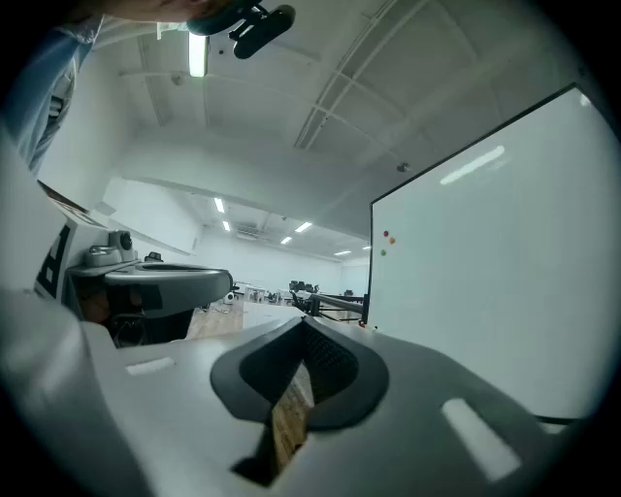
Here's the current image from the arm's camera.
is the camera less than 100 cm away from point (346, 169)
nope
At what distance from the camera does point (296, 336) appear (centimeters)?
9.5 cm
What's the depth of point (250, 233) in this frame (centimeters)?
561.8 cm
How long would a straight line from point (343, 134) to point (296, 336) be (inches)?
110.2 in
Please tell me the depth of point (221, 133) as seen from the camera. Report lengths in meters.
1.833 m
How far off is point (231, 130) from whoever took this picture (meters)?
1.894 m
